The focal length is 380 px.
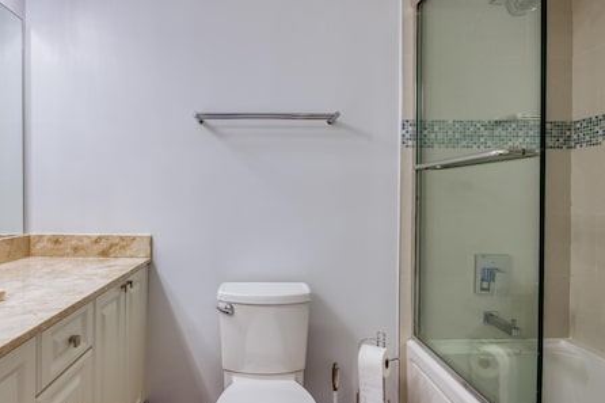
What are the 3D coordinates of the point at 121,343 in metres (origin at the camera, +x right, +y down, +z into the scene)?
(-0.69, 0.54, 1.38)

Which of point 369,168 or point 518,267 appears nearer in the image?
point 518,267

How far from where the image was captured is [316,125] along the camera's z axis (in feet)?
5.83

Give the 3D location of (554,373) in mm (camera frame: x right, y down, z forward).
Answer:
(941, 654, 1571)

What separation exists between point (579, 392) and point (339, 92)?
154cm

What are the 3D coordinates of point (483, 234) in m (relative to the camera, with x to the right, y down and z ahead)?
(0.64, 0.12, 1.46)

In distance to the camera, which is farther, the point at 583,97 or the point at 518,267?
the point at 583,97

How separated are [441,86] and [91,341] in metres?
1.65

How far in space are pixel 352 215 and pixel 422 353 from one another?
25.8 inches

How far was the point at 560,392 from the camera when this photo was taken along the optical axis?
1538mm

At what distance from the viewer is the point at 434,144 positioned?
1.72 meters

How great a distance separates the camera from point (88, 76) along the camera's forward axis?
65.4 inches

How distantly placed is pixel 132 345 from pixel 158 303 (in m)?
0.24

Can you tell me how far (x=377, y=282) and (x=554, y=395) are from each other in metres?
0.72

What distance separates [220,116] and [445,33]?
3.28 feet

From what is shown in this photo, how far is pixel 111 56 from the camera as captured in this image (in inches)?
65.6

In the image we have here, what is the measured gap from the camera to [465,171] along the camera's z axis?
154 cm

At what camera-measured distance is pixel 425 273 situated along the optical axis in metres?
1.79

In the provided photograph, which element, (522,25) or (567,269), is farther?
(567,269)

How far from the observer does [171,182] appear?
1705 millimetres

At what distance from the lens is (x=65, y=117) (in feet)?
5.44
